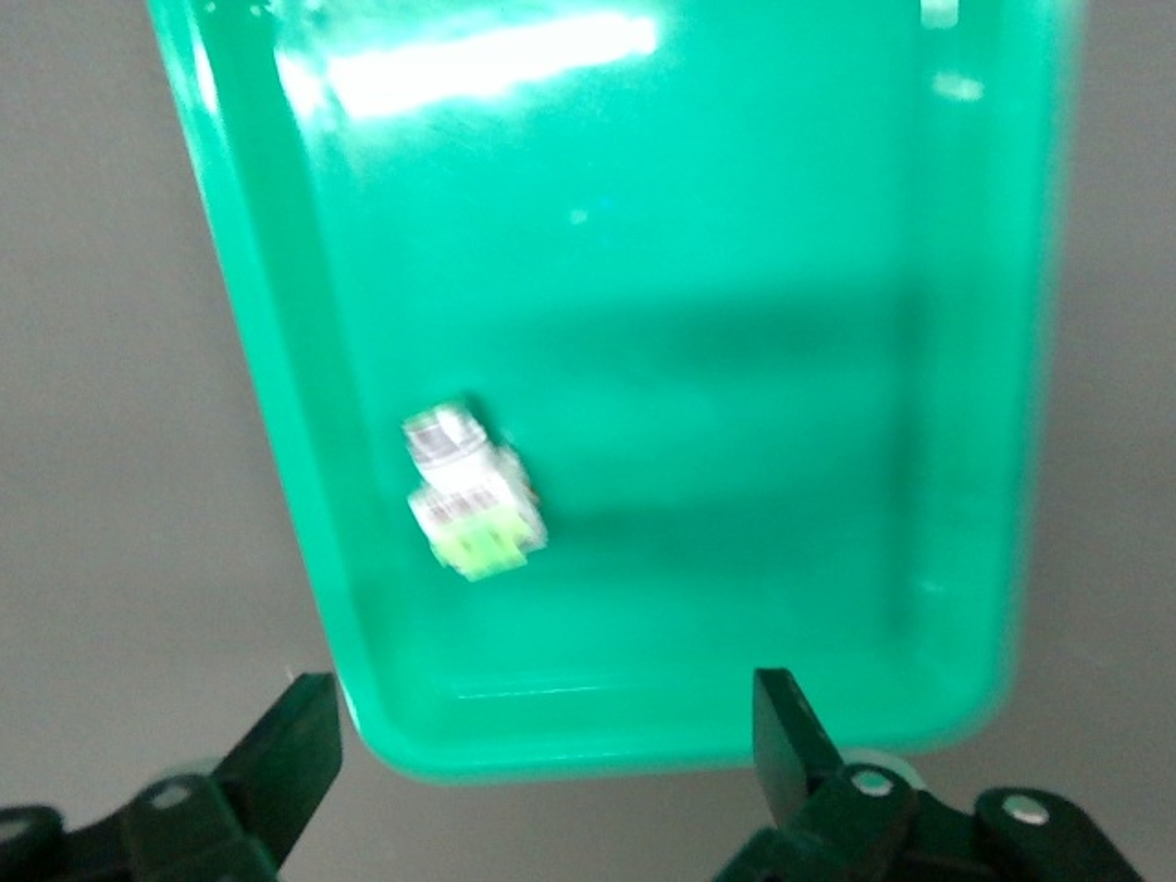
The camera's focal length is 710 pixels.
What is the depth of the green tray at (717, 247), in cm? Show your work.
Physical size ≈ 26.4 cm
Opposite edges: (258, 389), (1039, 389)
Size in the image = 1039 - 258 = 781 px
Distance = focal length × physical size / size in the image = 710 × 26.4 / 781 = 24.0 cm
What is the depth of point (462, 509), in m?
0.255
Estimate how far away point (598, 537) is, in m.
0.291
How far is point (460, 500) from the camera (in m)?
0.254
